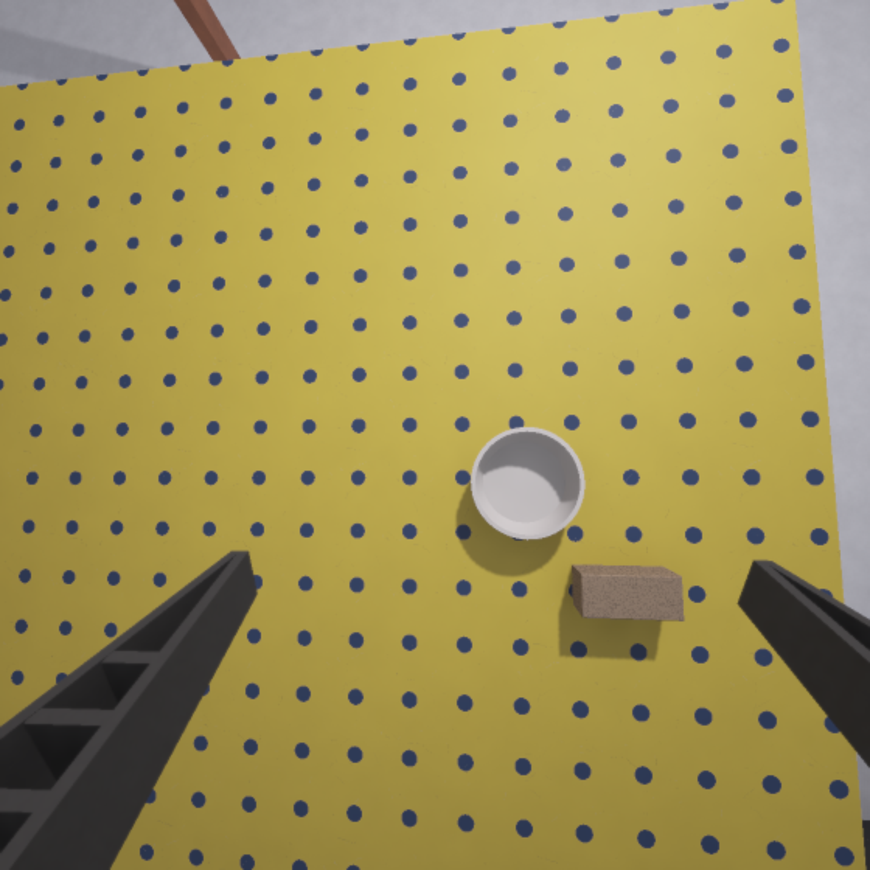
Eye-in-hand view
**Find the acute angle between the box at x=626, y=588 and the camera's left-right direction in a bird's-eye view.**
0 degrees

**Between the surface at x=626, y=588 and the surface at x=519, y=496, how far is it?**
9.9cm

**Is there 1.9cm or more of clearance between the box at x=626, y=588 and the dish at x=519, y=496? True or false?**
true

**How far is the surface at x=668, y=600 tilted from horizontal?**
0 degrees

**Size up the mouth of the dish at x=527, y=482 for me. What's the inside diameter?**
7.8cm

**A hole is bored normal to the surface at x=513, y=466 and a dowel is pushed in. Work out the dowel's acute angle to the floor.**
90 degrees

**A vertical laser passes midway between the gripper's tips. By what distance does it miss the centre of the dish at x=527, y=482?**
3.5cm

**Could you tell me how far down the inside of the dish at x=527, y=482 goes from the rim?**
2.4cm

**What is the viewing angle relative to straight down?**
8 degrees

